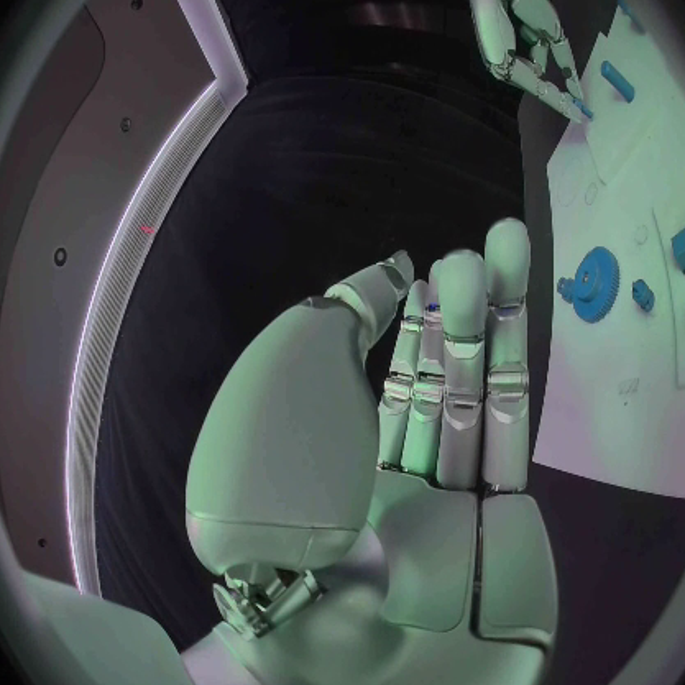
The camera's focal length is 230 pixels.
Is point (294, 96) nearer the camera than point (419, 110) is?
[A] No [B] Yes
A
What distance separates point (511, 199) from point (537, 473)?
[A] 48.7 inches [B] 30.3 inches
B
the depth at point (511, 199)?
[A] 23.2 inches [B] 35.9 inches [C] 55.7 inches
A
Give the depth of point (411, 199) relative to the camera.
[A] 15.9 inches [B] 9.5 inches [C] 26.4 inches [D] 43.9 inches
C
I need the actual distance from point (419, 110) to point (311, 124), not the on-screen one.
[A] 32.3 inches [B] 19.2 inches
B
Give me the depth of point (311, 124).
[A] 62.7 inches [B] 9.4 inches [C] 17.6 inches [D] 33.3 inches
D
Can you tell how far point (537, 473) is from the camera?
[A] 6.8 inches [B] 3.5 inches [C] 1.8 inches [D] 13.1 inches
A
